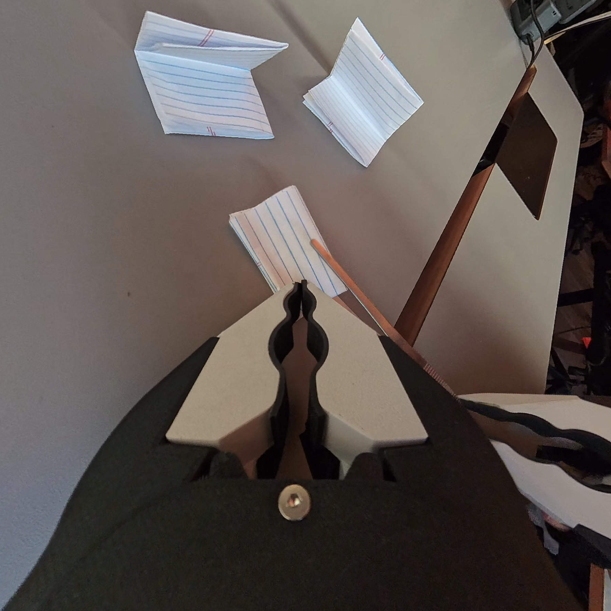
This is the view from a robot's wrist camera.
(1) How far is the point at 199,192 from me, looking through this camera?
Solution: 5.6 in
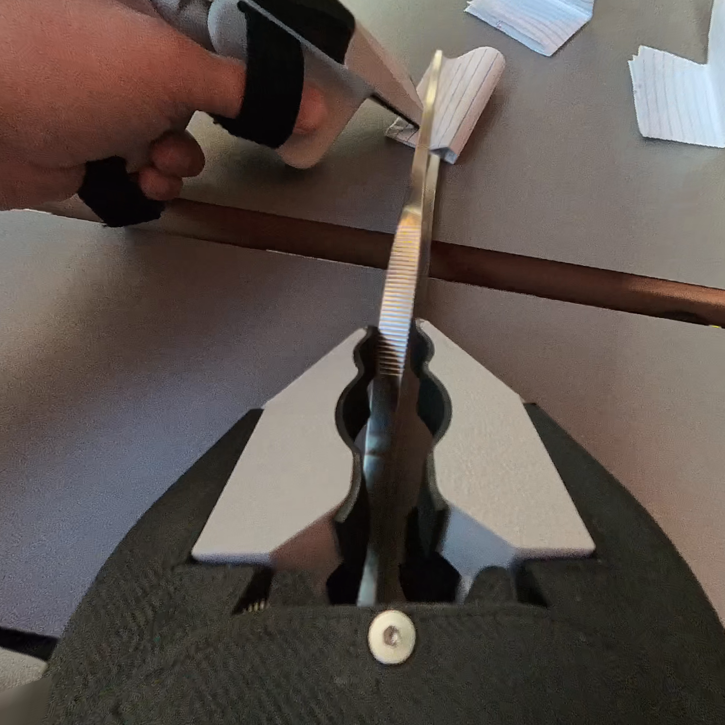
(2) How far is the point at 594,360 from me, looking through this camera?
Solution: 6.3 in
